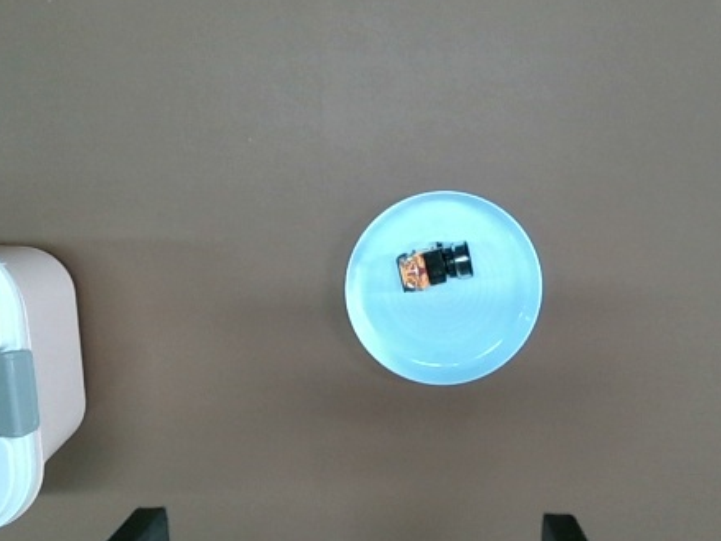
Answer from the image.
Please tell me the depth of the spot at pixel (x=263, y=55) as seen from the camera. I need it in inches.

23.2 in.

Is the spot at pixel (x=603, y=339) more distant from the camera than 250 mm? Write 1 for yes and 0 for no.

1

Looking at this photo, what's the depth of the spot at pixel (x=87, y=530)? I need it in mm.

665 mm.

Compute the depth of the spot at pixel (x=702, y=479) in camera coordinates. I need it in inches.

24.3 in.

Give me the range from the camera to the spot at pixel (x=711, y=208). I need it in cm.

58.1 cm.

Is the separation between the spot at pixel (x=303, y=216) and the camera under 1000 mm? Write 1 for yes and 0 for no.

1

